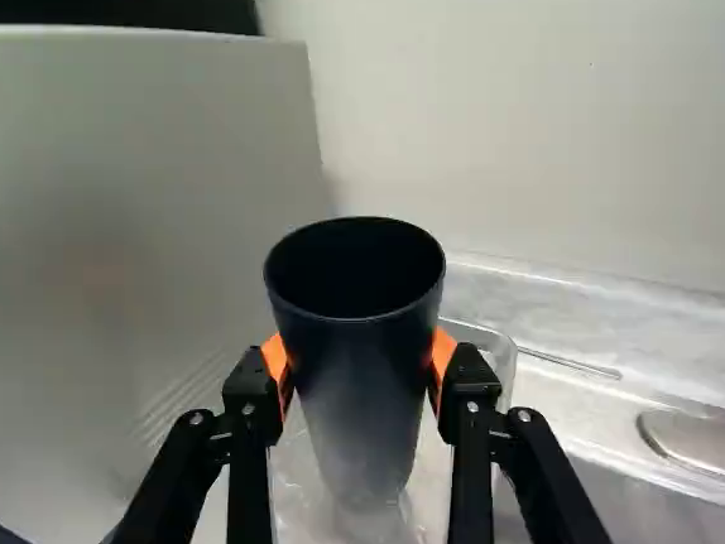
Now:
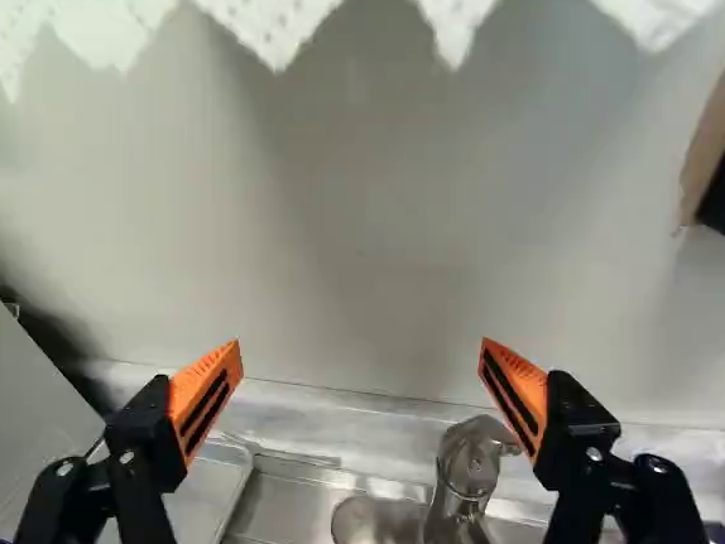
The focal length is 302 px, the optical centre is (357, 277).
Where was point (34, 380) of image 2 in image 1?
[315, 211]
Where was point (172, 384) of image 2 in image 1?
moved
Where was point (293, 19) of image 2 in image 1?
out of view
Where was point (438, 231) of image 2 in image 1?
out of view
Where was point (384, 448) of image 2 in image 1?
[698, 364]
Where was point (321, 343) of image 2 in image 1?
[660, 202]
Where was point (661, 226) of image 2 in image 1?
out of view
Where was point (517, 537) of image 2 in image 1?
out of view
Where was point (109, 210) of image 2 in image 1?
[451, 12]
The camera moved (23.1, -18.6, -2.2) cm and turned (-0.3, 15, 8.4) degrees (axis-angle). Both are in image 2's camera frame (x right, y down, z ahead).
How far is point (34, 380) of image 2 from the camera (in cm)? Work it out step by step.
In image 1: (315, 211)
Lens distortion: too large to triangulate
Estimated depth ≈ 34.7 cm
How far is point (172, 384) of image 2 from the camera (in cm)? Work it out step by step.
In image 1: it moved, so can't triangulate
Estimated depth ≈ 13.5 cm
